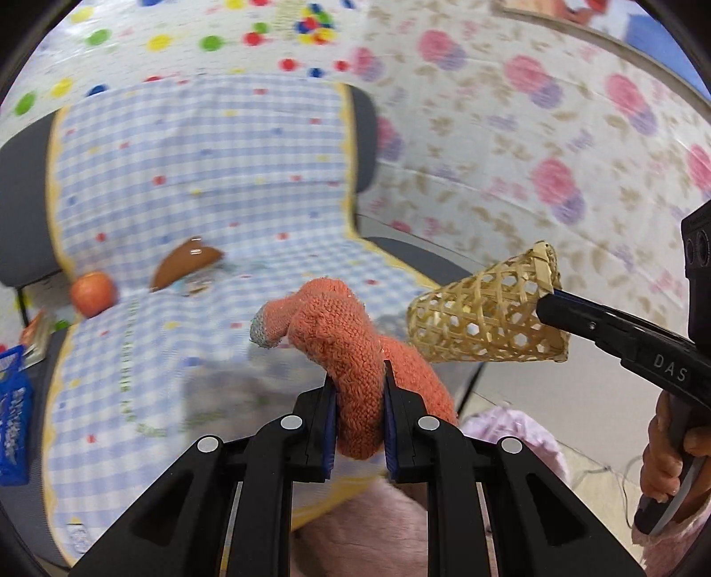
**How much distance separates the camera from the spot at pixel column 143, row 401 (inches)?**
7.2 in

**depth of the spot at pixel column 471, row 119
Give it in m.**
0.517 m

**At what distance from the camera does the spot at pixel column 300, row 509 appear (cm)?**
19.7 cm

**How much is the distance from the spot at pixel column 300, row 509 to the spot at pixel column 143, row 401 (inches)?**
6.9 in

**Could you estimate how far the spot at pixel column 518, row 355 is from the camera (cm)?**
17.0 cm

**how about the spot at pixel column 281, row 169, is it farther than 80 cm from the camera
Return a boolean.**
False

